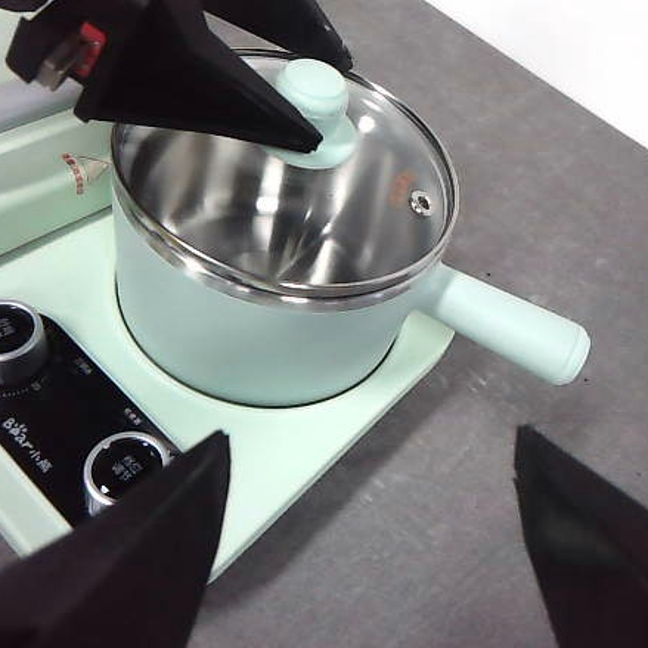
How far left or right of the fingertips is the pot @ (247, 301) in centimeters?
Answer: I'd say 4.9 centimeters left.
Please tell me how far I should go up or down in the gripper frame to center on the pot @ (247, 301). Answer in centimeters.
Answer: Go 2.5 centimeters down.
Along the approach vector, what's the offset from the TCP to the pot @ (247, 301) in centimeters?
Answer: The pot @ (247, 301) is 13.4 centimeters ahead.
